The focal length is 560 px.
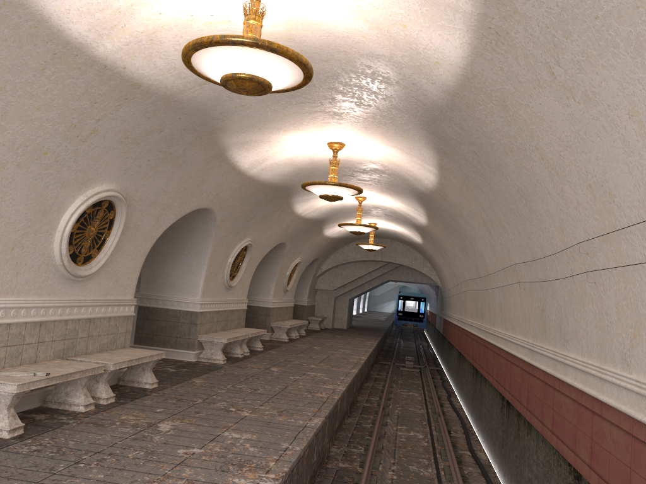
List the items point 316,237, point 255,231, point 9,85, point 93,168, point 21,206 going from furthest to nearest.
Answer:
point 316,237, point 255,231, point 93,168, point 21,206, point 9,85

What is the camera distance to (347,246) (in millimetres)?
23446

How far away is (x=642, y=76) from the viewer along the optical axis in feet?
8.88

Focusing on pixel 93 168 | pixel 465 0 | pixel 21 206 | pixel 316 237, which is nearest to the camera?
pixel 465 0

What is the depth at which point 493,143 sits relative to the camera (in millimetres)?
5462

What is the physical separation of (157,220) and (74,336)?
2150 mm

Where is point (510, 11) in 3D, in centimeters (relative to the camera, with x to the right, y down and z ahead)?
(114, -140, 340)

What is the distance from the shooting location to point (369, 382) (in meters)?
17.1

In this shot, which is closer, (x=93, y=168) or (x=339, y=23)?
(x=339, y=23)

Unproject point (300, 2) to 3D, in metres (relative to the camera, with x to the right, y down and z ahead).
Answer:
(-0.19, -2.02, 4.72)

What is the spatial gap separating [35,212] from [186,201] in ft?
10.2

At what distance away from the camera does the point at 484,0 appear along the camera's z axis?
3.49m

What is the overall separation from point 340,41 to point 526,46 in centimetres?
219

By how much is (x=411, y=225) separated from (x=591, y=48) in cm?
1338

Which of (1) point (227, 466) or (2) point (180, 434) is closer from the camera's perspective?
(1) point (227, 466)

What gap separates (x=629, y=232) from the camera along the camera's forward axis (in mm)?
3534

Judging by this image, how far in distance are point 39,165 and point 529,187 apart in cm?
478

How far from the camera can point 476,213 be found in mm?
8292

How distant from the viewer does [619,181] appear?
3.45 m

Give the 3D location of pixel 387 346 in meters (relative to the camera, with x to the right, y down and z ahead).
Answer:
(3.42, 5.62, 29.91)

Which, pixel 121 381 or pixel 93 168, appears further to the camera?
pixel 121 381

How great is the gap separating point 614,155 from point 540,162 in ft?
4.24

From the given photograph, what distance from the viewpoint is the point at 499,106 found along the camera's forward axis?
15.2 ft
